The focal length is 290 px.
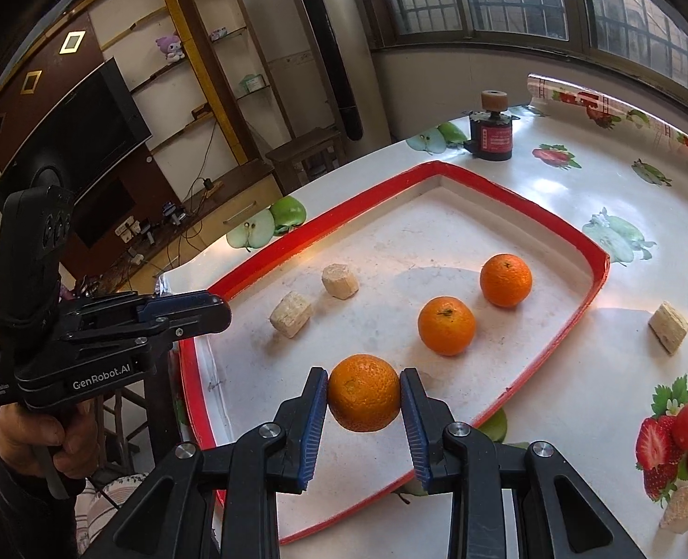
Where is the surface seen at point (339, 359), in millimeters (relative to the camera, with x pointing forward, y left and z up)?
(187, 3, -54)

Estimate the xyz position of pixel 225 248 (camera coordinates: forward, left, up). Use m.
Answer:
(0.302, 0.133, 0.036)

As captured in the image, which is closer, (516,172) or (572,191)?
(572,191)

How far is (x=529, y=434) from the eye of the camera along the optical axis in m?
0.119

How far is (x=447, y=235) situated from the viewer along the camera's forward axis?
237 mm

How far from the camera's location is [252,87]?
152.8cm

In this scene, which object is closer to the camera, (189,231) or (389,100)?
(189,231)

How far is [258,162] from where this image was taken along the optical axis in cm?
181.1

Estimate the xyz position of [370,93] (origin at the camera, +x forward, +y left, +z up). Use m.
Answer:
(1.632, -0.153, 1.258)

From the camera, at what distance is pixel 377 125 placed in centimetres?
179.8

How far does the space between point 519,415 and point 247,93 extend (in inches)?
82.20

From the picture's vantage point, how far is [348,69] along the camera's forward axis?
1.458 m

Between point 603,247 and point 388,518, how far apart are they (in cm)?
27.8

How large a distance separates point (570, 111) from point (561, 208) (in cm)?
35.3

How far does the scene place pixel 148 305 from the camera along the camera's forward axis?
166mm

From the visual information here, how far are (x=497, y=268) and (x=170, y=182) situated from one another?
83.79 inches

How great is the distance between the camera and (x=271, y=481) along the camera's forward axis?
0.202ft

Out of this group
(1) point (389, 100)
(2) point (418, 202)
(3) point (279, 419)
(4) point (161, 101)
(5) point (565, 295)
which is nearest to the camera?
(3) point (279, 419)

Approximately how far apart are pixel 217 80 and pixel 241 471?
2054mm

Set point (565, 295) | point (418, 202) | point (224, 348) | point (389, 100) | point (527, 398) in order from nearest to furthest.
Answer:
point (527, 398) < point (565, 295) < point (224, 348) < point (418, 202) < point (389, 100)

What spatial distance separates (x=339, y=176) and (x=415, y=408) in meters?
0.293

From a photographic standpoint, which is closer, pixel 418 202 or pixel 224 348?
pixel 224 348

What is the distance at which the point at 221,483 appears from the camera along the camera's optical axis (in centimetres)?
6.2
